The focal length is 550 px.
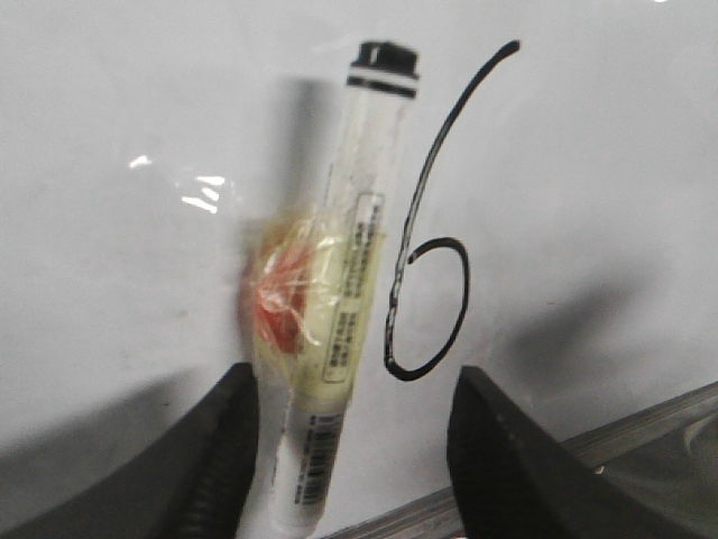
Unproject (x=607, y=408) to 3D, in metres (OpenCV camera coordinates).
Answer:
(0.112, 0.073, 0.253)

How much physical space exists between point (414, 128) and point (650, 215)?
0.129 metres

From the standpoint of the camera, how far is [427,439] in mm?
174

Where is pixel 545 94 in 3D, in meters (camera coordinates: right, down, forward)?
(0.054, -0.044, 0.160)

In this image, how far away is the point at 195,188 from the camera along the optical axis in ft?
0.366

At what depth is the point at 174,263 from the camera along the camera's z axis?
0.113 m

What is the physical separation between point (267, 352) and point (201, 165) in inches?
1.84

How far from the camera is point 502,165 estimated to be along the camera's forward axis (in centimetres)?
15.8

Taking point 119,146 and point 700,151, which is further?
point 700,151

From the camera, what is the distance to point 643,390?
272 mm

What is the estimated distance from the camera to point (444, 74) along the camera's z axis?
0.138 metres

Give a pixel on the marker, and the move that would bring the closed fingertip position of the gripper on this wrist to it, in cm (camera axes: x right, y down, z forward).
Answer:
(342,303), offset (-0.3, -2.1, 0.3)

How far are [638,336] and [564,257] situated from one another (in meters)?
0.085

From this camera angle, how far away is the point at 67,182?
99 millimetres

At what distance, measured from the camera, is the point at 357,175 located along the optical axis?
0.117 metres

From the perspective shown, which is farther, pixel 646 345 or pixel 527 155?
pixel 646 345

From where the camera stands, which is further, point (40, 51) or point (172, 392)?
point (172, 392)
